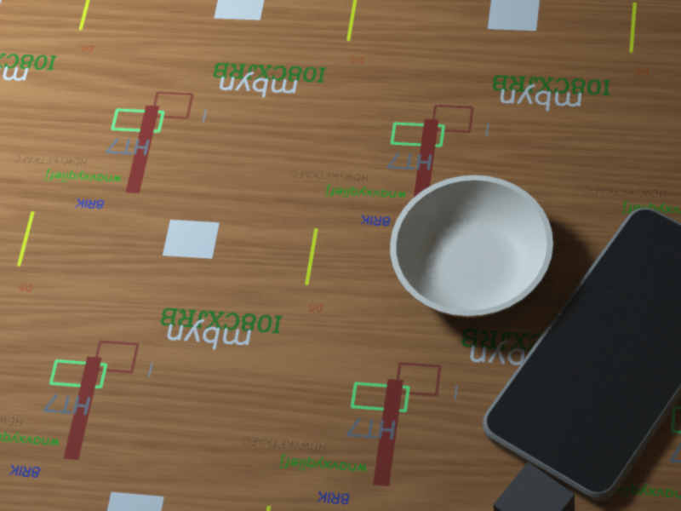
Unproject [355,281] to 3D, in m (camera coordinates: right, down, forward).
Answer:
(0.008, 0.013, 0.919)

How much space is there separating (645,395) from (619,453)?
3.3 cm

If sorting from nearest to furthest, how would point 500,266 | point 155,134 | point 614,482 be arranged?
1. point 614,482
2. point 500,266
3. point 155,134

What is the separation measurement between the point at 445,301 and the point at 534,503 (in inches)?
4.96

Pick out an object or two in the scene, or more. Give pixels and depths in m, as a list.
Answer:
- phone (601,365): 0.869 m

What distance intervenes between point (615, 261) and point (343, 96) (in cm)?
18.3

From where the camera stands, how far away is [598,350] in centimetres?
87.3

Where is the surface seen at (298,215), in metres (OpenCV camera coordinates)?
(-0.022, -0.021, 0.943)

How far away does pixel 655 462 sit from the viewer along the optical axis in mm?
849

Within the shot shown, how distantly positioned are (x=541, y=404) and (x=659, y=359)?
0.203 ft

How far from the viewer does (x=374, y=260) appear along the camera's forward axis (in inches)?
36.38

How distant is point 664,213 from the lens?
0.917 metres

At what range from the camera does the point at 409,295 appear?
91.1 cm

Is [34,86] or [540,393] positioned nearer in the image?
[540,393]

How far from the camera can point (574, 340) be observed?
34.56 inches

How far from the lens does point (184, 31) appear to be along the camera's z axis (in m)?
1.014

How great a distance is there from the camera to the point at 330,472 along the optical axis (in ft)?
2.845

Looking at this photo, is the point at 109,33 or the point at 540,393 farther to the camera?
the point at 109,33
